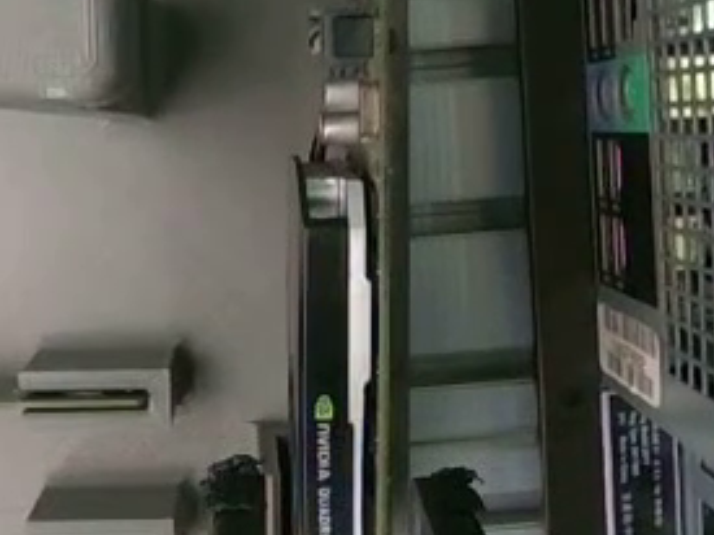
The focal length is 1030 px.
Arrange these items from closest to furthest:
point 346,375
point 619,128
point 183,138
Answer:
1. point 346,375
2. point 619,128
3. point 183,138

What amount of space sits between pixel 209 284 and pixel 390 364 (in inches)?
3.17

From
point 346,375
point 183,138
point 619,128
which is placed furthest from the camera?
point 183,138

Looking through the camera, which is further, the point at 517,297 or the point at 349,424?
the point at 517,297

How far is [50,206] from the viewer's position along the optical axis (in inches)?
9.99

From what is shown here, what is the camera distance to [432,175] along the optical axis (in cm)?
26.7

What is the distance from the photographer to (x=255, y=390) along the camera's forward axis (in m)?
0.266

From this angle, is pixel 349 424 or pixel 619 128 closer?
pixel 349 424

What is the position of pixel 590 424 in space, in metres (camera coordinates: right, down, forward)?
(0.058, 0.039, 0.262)

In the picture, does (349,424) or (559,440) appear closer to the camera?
(349,424)

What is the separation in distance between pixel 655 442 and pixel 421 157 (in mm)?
91

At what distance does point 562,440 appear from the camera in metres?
0.263

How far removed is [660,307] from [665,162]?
0.031 m

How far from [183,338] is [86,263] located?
3.1 centimetres

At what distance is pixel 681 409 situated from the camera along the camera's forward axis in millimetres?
212

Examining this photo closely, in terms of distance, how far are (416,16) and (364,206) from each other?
0.094 meters

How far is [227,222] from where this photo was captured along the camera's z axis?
25.9 cm

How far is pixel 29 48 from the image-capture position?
11.3 cm

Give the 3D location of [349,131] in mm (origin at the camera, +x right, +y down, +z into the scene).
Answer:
(-2, -25, 189)

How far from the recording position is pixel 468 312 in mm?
273

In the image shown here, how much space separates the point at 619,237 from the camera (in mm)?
240

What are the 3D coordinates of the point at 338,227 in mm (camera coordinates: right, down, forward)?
(-3, -7, 185)

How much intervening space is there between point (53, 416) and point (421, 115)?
118 mm
